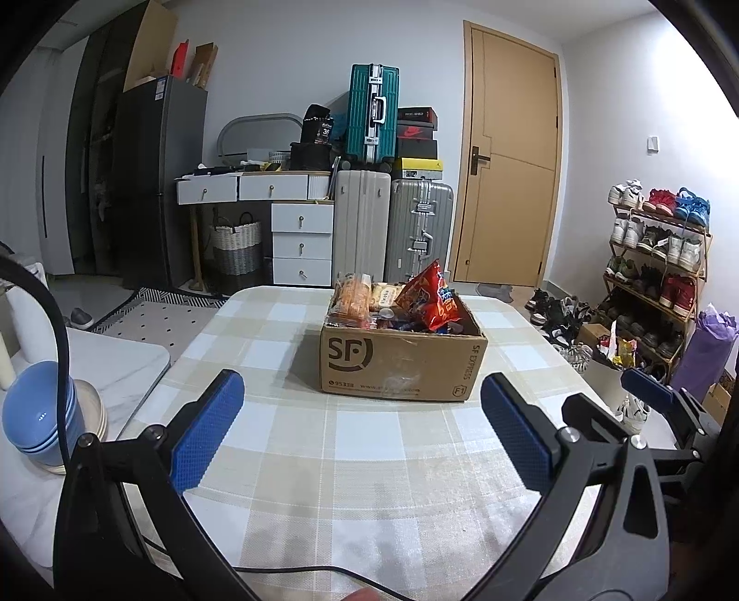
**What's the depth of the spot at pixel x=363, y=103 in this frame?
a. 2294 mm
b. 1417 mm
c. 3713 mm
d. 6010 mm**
b

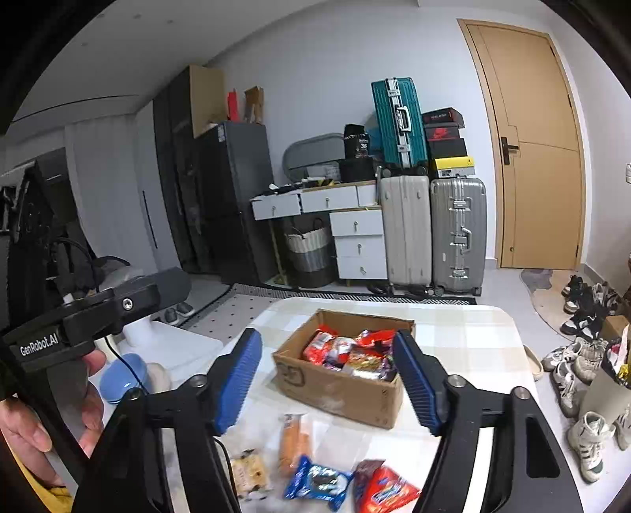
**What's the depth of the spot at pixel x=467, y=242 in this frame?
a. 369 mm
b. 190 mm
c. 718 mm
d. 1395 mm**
d

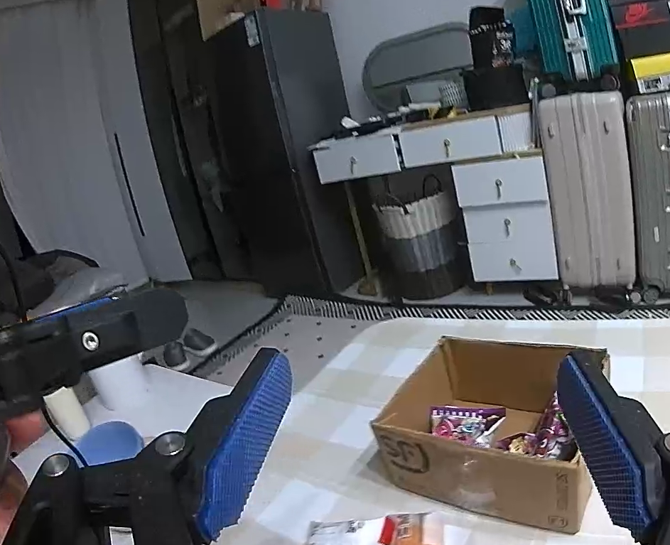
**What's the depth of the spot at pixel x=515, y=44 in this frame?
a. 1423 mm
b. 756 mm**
a

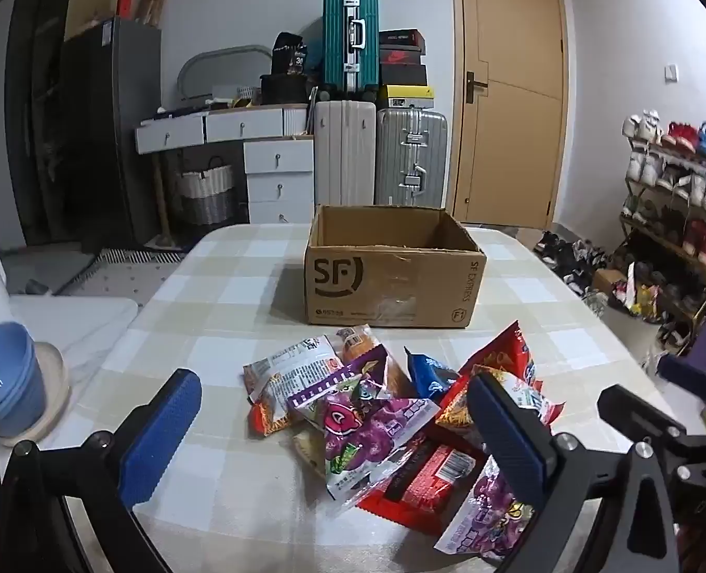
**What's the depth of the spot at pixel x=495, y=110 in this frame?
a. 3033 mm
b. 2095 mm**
b

